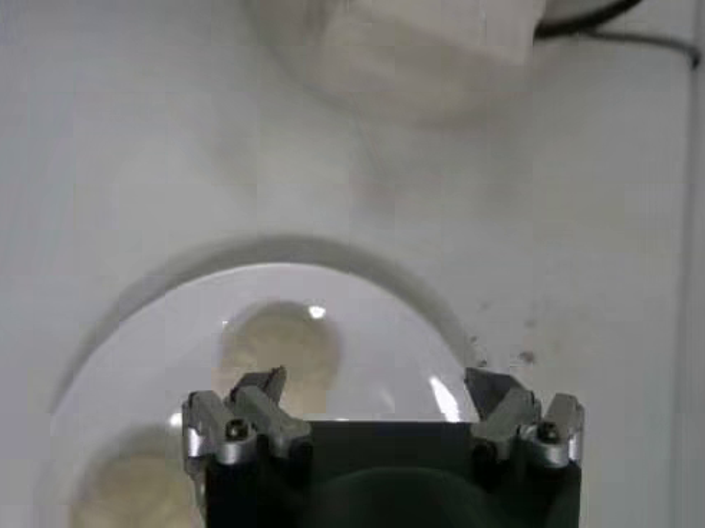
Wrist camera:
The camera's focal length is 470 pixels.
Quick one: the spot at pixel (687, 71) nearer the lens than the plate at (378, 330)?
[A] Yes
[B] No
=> [B]
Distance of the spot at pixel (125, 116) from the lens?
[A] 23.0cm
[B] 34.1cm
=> [B]
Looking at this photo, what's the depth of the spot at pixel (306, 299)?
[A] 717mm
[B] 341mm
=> [B]
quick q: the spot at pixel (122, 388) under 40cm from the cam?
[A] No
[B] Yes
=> [B]
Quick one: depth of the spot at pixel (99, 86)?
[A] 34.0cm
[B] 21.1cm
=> [A]
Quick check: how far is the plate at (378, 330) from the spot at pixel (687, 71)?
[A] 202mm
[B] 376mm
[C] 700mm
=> [B]
